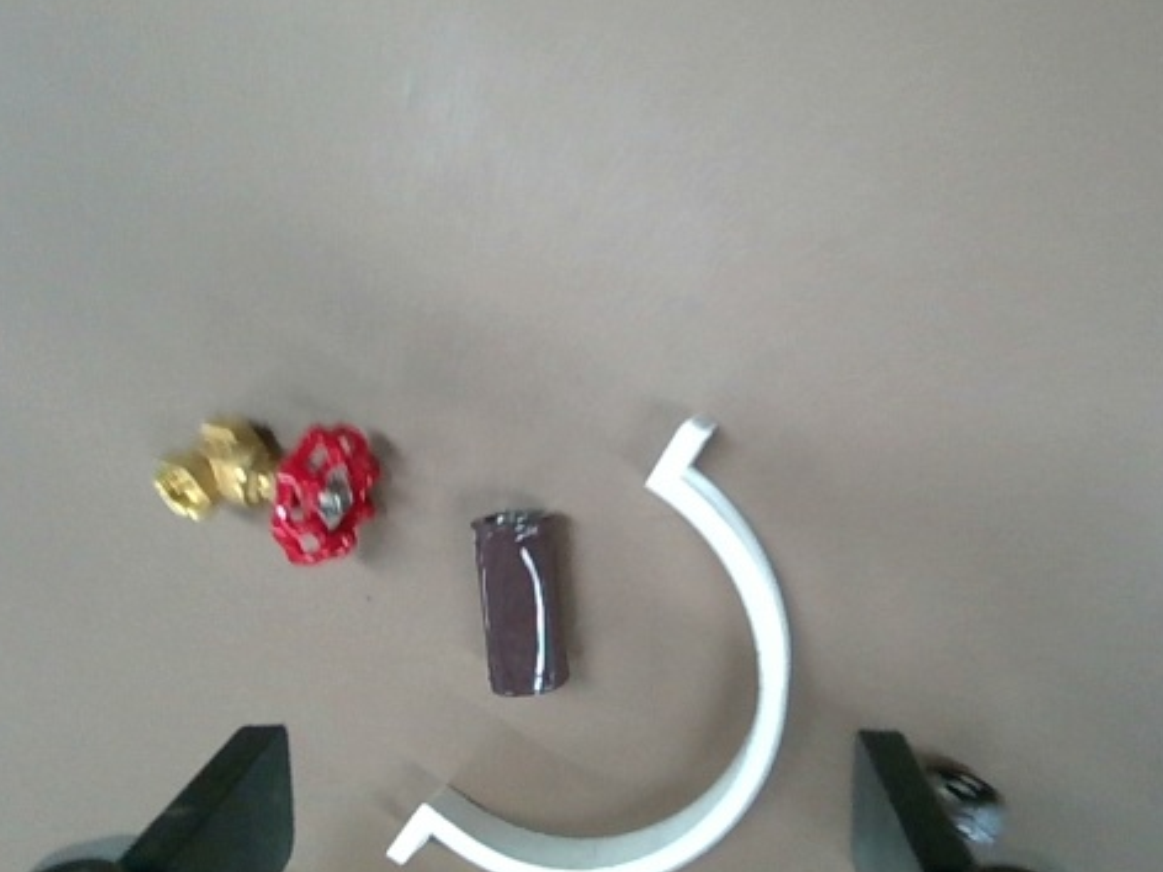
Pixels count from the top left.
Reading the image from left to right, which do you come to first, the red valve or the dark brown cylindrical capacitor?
the red valve
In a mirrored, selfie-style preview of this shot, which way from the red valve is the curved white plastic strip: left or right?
left
